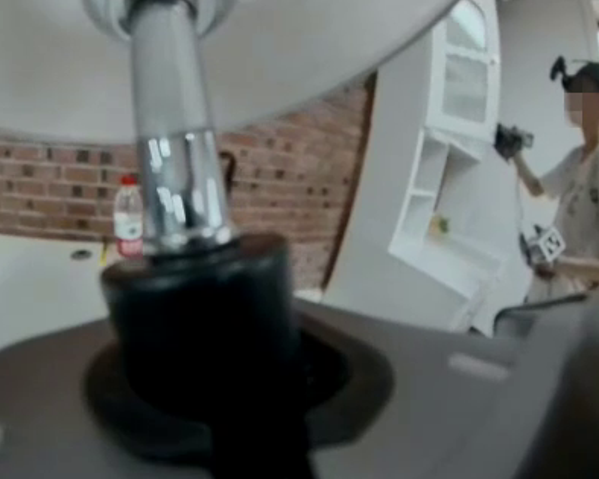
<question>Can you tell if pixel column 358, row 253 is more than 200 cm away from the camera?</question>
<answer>nope</answer>
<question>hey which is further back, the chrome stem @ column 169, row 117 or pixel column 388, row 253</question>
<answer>pixel column 388, row 253</answer>
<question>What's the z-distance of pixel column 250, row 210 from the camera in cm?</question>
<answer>87.7 cm</answer>
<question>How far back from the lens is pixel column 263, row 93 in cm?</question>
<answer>15.9 cm</answer>
